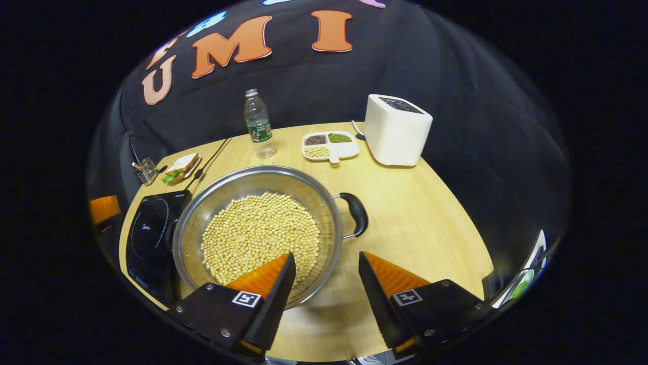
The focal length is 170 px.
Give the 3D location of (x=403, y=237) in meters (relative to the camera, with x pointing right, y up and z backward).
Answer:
(0.129, -0.095, -0.232)

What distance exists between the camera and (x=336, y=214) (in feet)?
0.635

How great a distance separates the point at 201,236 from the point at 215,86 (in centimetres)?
61.5

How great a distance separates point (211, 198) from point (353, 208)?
0.251m

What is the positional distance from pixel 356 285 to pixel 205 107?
0.807 metres

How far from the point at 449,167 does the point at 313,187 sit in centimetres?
69.5

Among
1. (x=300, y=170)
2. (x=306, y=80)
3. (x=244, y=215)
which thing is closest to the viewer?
(x=244, y=215)

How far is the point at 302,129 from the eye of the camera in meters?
0.561

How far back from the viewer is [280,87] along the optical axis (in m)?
0.483

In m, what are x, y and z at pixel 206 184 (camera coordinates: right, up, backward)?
(-0.317, 0.005, -0.352)

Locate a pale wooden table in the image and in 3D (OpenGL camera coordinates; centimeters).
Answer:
(425,213), at (19.2, -5.8, -26.4)

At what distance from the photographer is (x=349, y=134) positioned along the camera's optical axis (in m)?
0.472

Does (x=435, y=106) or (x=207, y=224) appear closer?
(x=207, y=224)

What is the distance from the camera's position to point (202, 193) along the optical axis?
0.232 m

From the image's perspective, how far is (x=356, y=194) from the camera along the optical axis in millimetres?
311

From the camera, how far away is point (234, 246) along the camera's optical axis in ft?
0.721

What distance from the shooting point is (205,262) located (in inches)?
7.17
